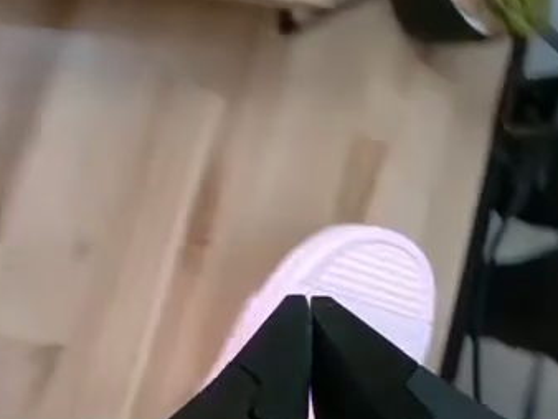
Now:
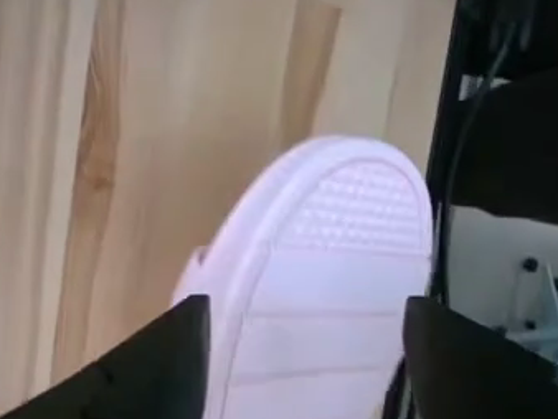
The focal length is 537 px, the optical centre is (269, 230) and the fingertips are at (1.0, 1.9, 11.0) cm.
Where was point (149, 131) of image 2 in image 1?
[239, 212]
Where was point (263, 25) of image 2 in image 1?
[326, 153]
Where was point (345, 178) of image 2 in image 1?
[362, 252]
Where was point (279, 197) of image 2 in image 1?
[311, 258]
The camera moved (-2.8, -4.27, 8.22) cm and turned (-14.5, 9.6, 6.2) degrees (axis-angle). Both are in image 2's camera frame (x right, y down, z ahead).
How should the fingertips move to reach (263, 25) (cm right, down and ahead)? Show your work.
Match in image 1: (326, 153)
Lens distortion: small
Without the rotation = (326, 153) rotated by (14.5, -9.6, -6.2) degrees = (219, 5)
Disparity in x = 219 − 263 = -44 px
Pixels from centre = 219 − 269 = -50 px
Depth = (focal length × move right − pixels from centre × move ahead) / disparity = (537 × (-2.8) − (-50) × 8.22) / (-44) = (-1503.6 − (-411)) / (-44) = -1092.6 / (-44) = 24.8 cm
Right of the camera = (x − centre x) × depth / focal length = (263 − 269) × 24.8 / 537 = -0.3 cm
Down from the camera = (y − centre y) × depth / focal length = (25 − 230) × 24.8 / 537 = -9.5 cm
Offset = (right, down, depth) − fingertips = (-0.3, -9.5, 24.8) − (1.0, 1.9, 11.0) = (-1.3, -11.4, 13.8) cm
If I closed now, would that point be between the fingertips? no
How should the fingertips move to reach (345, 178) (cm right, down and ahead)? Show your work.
Match in image 1: (362, 252)
Lens distortion: small
Without the rotation = (362, 252) rotated by (14.5, -9.6, -6.2) degrees = (266, 110)
Disparity in x = 266 − 345 = -79 px
Pixels from centre = 266 − 269 = -3 px
Depth = (focal length × move right − pixels from centre × move ahead) / disparity = (537 × (-2.8) − (-3) × 8.22) / (-79) = (-1503.6 − (-24.66)) / (-79) = -1478.94 / (-79) = 18.7 cm
Right of the camera = (x − centre x) × depth / focal length = (345 − 269) × 18.7 / 537 = 2.6 cm
Down from the camera = (y − centre y) × depth / focal length = (178 − 230) × 18.7 / 537 = -1.8 cm
Offset = (right, down, depth) − fingertips = (2.6, -1.8, 18.7) − (1.0, 1.9, 11.0) = (1.6, -3.7, 7.7) cm
If I closed now, would that point be between the fingertips? no
